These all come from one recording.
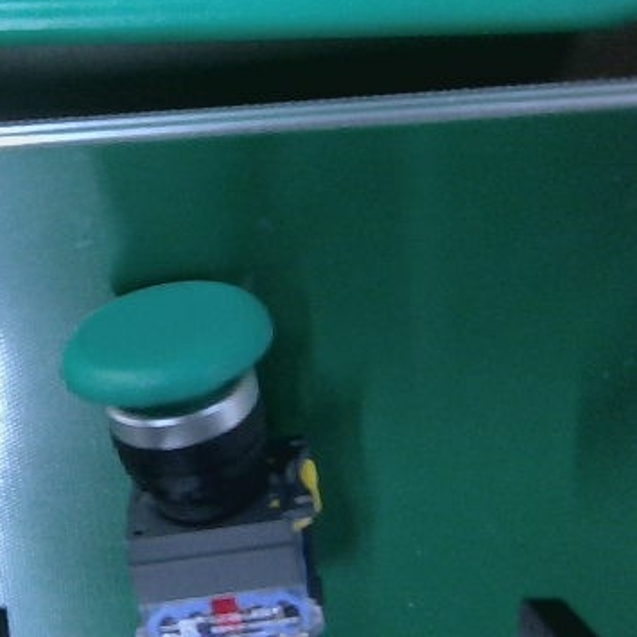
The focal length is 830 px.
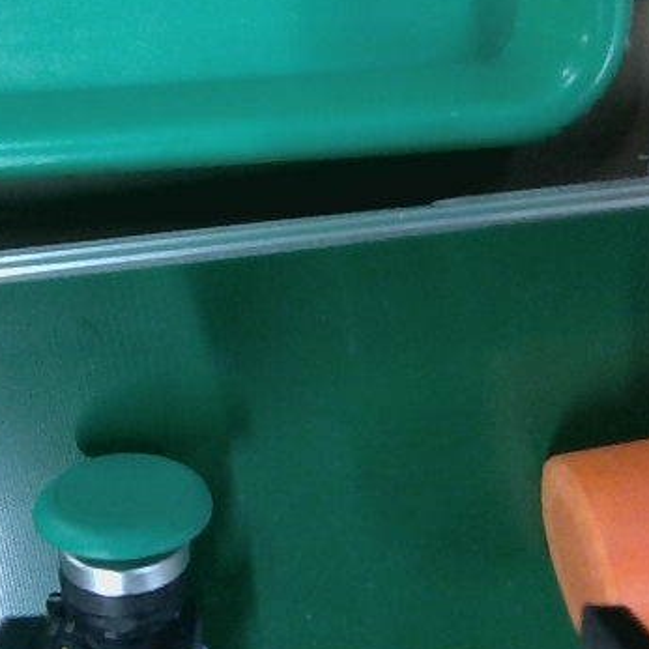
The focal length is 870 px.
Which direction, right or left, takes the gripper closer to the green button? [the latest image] Left.
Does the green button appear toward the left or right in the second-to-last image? Left.
